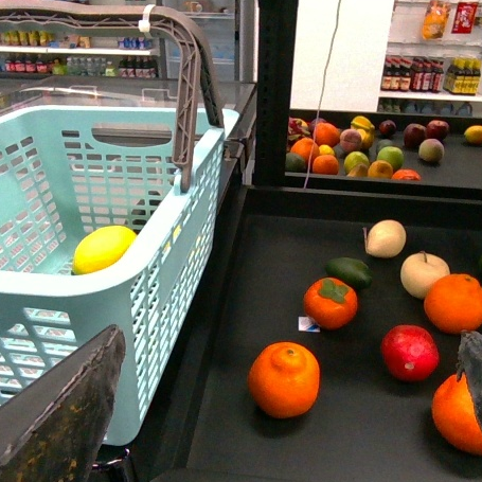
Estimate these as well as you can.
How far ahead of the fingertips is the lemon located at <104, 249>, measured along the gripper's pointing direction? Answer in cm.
about 33.6 centimetres
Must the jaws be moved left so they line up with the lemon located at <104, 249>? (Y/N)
Y
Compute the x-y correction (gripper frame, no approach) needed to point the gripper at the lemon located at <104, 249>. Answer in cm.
left by 17.6 centimetres / down by 16.5 centimetres
